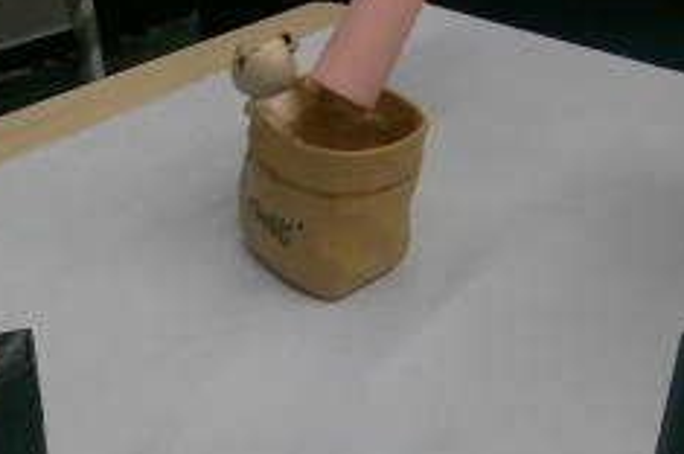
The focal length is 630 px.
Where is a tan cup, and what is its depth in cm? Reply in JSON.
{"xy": [330, 167], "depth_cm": 24.8}
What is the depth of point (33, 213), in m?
0.342
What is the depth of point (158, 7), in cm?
222.0
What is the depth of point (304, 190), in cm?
26.0
